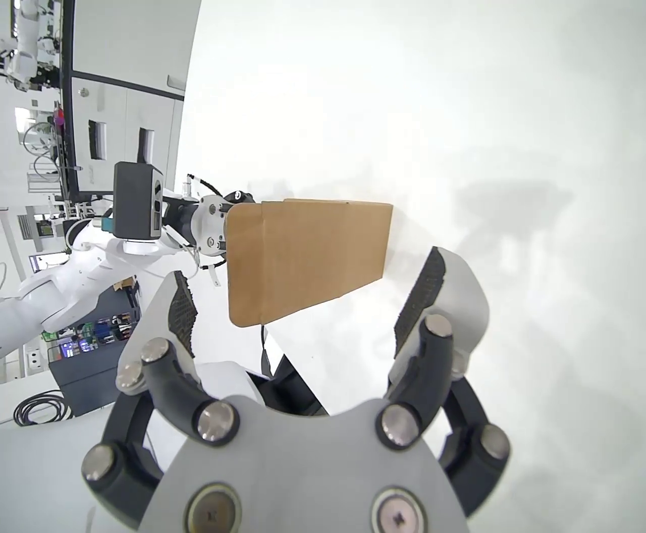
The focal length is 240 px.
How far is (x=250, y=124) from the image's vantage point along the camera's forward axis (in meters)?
0.40

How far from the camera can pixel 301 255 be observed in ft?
0.57

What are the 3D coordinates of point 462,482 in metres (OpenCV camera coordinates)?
(0.039, 0.058, 0.058)

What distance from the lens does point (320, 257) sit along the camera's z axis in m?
0.19

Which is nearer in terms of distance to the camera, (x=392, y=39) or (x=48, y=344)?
(x=392, y=39)

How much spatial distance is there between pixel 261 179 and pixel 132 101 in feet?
1.98

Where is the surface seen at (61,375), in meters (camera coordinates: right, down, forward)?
(-4.127, 1.906, 3.763)

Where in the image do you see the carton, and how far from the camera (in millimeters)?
[308, 257], 178 millimeters

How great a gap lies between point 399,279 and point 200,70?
570mm

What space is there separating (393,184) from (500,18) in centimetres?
14.9

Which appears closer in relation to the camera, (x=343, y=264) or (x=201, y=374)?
(x=343, y=264)

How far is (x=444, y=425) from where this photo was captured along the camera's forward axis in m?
0.23

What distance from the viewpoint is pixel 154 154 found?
80.0cm

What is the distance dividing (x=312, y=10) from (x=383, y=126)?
19.3cm

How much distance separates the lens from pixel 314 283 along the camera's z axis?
0.19 metres

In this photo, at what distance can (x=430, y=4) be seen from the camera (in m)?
0.19

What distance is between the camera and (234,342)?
1.91 m

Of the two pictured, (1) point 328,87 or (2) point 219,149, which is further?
(2) point 219,149
